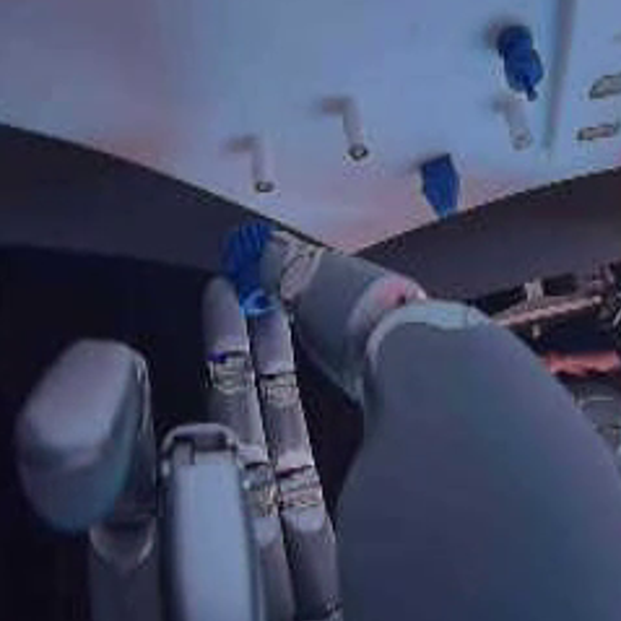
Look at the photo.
Operator: Does the surface at (x=326, y=188) sit beyond the 0.093 m mark from the camera? Reply YES or NO.
Robot: YES
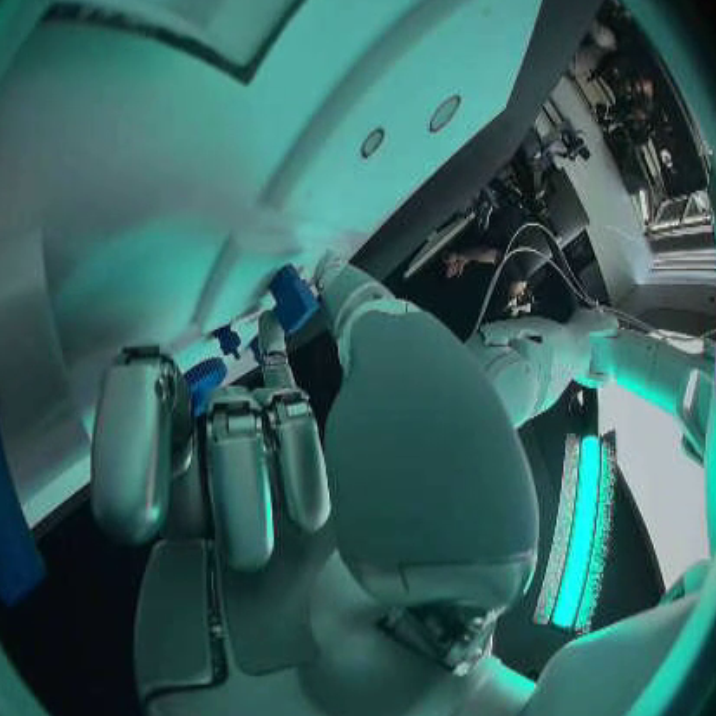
Operator: Does the surface at (x=333, y=101) sit beyond the 0.095 m mark from the camera? Reply YES or NO.
Robot: NO
